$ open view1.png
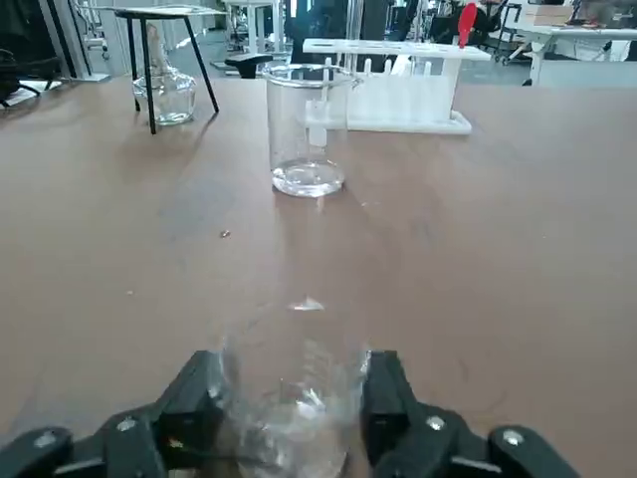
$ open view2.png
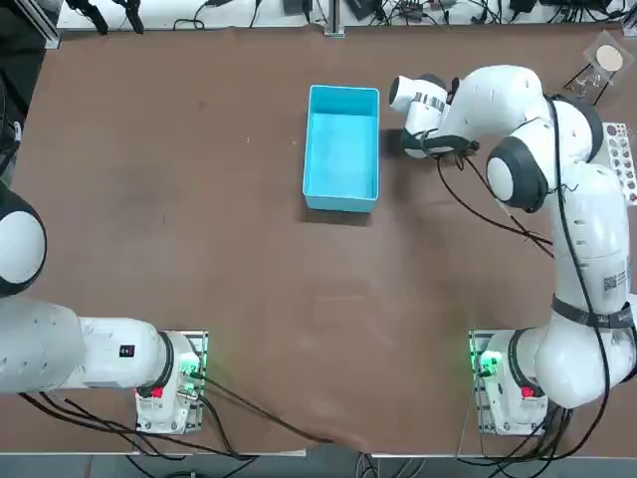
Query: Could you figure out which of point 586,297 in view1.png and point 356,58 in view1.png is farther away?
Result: Point 356,58 in view1.png.
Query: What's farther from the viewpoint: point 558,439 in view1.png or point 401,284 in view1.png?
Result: Point 401,284 in view1.png.
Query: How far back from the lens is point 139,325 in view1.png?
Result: ~21.4 cm.
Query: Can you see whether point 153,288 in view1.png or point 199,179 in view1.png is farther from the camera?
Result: Point 199,179 in view1.png.
